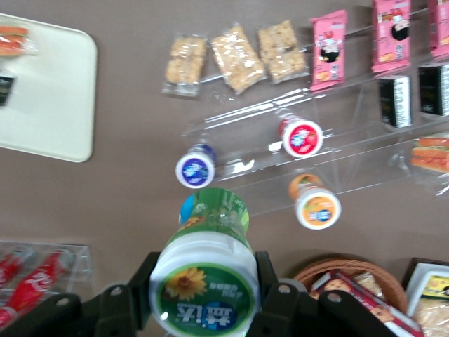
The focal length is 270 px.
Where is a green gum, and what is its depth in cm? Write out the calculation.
Position in the image: (208, 269)
Edge pixels: (157, 262), (255, 262)
Apparent size = 255 − 157 = 98 px
True size ≈ 4.6 cm
Depth = focal length × true size / apparent size = 270 × 4.6 / 98 = 12.7 cm
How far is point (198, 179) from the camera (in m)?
0.415
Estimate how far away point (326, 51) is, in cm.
45.2
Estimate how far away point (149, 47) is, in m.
0.522
